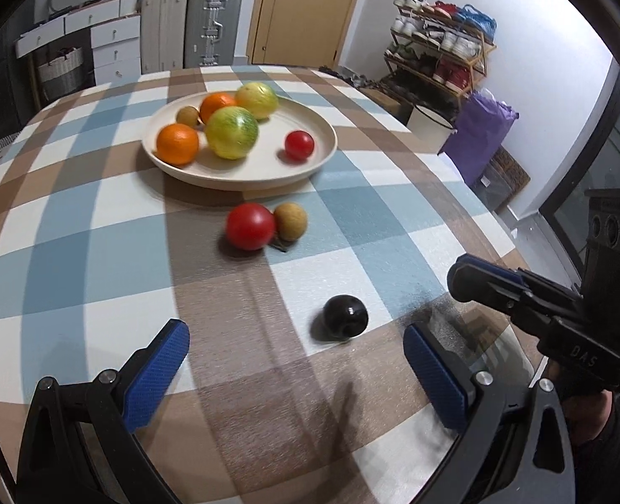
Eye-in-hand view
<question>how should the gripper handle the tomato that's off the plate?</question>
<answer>Close on it slowly with light force so the skin doesn't split.</answer>
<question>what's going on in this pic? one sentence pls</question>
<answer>A gripper is over a checked tablecloth with a shiny black ball, a tomato and a small brown round fruit, with a plate of colorful round fruit behind them and a shoe rack in the background.</answer>
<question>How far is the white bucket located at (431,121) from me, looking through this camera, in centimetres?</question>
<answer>104</answer>
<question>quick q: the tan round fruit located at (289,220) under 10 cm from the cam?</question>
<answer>No.</answer>
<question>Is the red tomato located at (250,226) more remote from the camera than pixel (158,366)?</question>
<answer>Yes.</answer>
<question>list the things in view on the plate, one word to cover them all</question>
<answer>produce</answer>
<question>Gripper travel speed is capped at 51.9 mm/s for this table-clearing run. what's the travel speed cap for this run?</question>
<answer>51.9 mm/s</answer>
